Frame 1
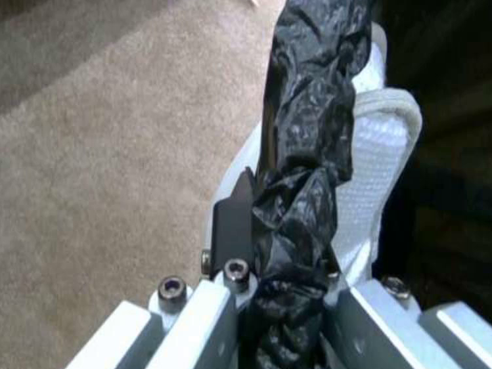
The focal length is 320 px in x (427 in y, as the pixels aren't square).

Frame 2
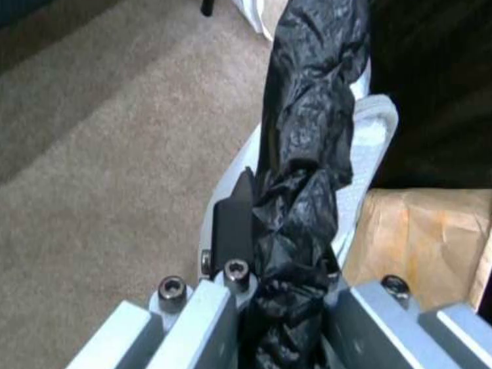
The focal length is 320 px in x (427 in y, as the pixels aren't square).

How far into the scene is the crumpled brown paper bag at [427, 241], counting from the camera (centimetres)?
Depth: 19.5 cm.
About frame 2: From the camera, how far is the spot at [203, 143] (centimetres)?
Depth: 54.9 cm.
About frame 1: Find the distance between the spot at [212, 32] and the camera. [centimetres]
Approximately 76.0 cm.
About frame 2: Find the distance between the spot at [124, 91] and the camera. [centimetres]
Around 53.4 cm.
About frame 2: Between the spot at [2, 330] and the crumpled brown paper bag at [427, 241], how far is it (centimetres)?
It's about 42.1 cm.
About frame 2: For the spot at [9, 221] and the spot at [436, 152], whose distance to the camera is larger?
The spot at [9, 221] is farther.
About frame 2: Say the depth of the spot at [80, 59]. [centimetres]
The depth is 52.9 cm.
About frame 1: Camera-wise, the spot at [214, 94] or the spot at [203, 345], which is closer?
The spot at [203, 345] is nearer.
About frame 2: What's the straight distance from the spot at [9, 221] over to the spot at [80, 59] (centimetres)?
Roughly 24.1 cm in a straight line.
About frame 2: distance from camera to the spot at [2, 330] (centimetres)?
Estimated at 34.1 cm.
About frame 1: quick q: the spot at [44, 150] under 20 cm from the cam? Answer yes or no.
no
